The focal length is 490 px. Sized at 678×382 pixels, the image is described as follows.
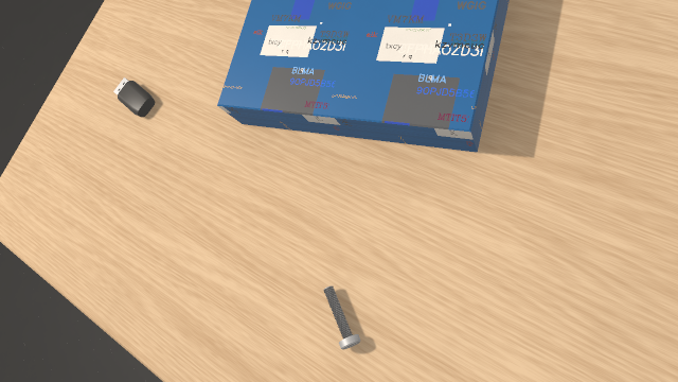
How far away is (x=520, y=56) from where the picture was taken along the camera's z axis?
0.273 m

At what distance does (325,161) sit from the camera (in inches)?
11.84

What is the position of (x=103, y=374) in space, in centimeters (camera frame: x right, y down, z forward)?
(-65.7, 50.9, 135.3)

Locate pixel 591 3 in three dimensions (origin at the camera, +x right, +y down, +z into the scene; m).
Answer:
(0.139, -0.103, 0.267)

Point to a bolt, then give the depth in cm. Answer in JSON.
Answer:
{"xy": [341, 320], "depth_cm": 26.1}

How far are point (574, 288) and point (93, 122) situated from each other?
0.361m

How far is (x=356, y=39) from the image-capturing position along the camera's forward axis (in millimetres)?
280

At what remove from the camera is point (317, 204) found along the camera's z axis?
0.295m

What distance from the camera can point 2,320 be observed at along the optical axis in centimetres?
155.3

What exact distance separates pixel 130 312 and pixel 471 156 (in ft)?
0.791

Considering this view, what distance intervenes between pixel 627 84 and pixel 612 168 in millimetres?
46

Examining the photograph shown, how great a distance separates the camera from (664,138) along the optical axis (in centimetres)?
23.5

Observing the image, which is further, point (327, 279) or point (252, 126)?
point (252, 126)

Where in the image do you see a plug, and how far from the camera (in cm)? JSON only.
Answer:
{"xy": [135, 98], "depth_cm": 36.5}

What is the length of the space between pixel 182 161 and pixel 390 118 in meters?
0.163

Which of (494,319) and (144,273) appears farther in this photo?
(144,273)

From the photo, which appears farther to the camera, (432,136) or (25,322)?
(25,322)

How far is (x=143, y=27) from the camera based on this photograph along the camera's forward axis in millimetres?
399

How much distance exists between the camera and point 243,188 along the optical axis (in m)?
0.318

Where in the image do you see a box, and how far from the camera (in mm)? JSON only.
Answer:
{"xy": [368, 68], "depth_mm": 272}
